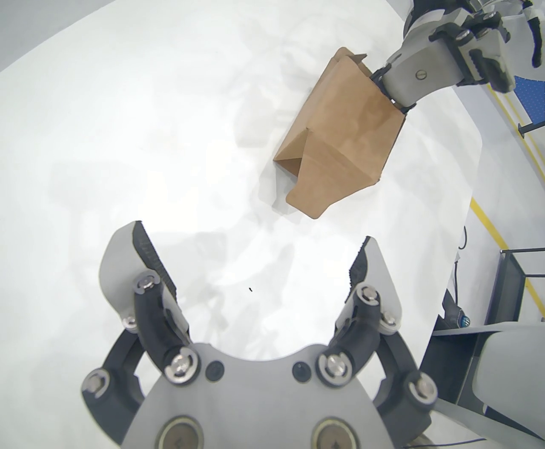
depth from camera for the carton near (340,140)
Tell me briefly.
Approximately 16.3 cm.
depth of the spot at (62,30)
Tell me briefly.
Close to 17.0 cm.
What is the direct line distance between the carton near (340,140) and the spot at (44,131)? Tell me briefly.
Somewhere around 24.8 cm.
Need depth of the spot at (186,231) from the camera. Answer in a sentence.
I'd say 18.8 cm.
